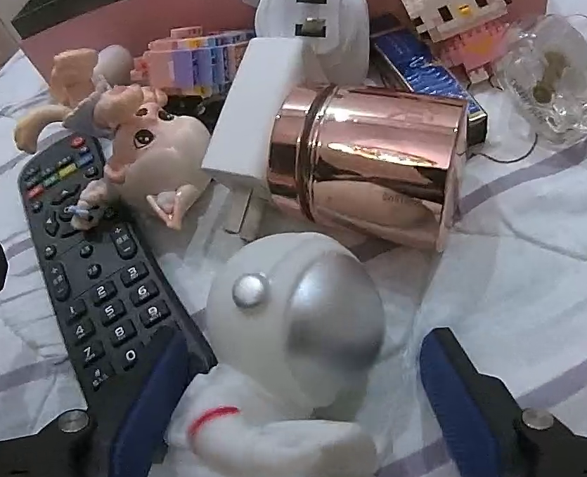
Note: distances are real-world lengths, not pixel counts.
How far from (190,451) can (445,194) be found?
8.4 cm

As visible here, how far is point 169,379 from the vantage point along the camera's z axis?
9.3cm

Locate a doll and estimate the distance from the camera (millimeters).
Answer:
[142,146], 138 millimeters

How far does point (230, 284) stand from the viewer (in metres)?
0.097

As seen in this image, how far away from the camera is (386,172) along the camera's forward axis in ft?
0.353

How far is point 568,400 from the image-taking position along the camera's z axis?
9.5 cm

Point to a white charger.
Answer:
(247, 118)

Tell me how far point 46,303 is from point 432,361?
14.1cm

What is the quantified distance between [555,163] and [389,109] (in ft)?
0.238

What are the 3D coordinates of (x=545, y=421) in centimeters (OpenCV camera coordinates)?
(4.9, 3.7, 7.0)

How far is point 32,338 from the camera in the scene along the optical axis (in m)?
0.144

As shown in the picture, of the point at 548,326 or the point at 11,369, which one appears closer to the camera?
the point at 548,326

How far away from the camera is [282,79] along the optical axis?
126mm

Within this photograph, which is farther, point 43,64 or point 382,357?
point 43,64

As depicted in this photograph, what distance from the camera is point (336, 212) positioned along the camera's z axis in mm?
120

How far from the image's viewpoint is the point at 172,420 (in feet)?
0.288

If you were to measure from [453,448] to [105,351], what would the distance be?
0.343 ft

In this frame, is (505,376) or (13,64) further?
(13,64)

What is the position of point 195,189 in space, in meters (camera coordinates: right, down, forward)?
(-0.034, -0.017, 0.146)

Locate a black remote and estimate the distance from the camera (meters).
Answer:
[93, 258], 0.145 meters

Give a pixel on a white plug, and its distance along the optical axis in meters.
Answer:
(311, 27), 0.133 meters

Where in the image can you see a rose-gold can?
(374,167)
